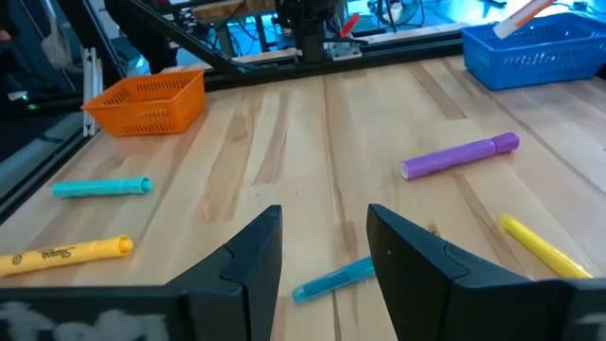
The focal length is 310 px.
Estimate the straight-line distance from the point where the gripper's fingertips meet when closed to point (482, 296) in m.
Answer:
0.061

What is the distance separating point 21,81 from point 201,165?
0.528 m

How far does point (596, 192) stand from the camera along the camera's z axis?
249mm

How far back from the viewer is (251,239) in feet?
0.250

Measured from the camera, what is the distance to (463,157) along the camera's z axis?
292 mm

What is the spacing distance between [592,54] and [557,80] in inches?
1.55

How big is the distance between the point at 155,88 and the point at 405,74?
0.414 meters

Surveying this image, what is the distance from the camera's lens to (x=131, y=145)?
44.6 cm

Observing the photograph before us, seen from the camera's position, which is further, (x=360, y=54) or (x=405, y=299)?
(x=360, y=54)

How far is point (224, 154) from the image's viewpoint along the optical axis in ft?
1.268

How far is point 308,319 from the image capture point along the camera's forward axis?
0.674 ft

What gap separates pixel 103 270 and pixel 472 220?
1.032ft

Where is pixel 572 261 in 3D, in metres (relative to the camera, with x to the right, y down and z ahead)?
(0.176, 0.061, 0.197)

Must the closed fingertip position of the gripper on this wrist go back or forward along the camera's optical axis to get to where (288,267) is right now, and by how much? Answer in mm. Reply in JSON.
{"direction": "forward", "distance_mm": 131}

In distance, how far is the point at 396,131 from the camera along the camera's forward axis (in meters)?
0.366

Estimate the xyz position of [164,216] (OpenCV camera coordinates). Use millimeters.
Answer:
(-138, 49, 310)

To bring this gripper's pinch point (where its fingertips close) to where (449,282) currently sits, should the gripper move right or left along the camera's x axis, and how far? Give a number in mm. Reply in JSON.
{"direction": "right", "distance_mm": 18}

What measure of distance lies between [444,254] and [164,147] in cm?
42.3

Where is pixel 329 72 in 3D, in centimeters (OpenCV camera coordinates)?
(5.0, -16.8, 54.2)

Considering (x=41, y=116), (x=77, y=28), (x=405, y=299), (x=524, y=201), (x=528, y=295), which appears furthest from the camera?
(x=41, y=116)

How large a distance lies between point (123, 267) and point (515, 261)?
1.014 ft

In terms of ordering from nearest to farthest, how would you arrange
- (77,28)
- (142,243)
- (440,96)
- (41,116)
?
(142,243)
(440,96)
(77,28)
(41,116)

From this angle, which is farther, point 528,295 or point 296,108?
point 296,108

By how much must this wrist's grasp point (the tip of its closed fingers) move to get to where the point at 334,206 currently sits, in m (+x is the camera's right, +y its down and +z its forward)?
(0.021, 0.017, 0.175)

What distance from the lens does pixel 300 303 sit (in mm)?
215

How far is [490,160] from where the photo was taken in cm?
29.9

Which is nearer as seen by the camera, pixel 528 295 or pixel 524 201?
pixel 528 295
